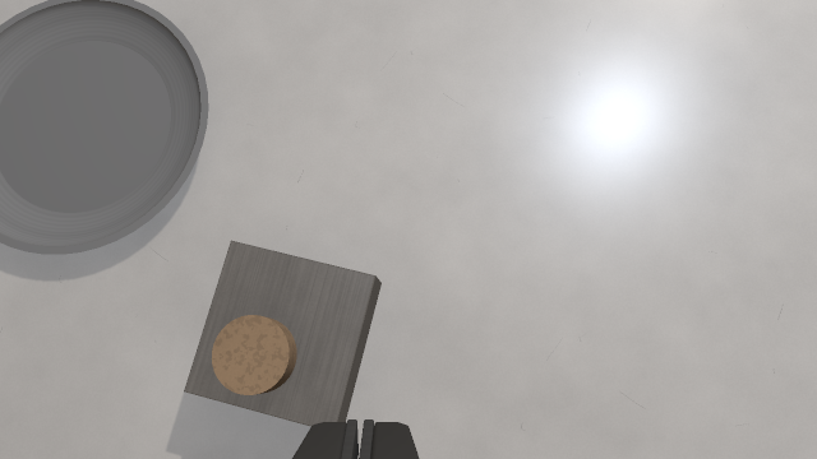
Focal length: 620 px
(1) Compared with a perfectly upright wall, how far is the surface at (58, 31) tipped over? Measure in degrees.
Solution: 72
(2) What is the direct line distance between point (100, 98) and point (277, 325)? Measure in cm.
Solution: 16.2
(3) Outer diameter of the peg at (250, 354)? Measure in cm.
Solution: 3.1
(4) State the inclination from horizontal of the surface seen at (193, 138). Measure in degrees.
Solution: 29
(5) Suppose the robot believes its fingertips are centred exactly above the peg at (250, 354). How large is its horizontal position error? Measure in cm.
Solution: 6.5
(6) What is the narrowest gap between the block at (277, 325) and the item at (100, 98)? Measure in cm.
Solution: 4.2
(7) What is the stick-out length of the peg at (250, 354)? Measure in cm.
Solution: 1.3
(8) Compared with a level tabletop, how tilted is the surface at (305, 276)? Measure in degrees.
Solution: 0
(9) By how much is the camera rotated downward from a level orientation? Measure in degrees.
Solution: 77
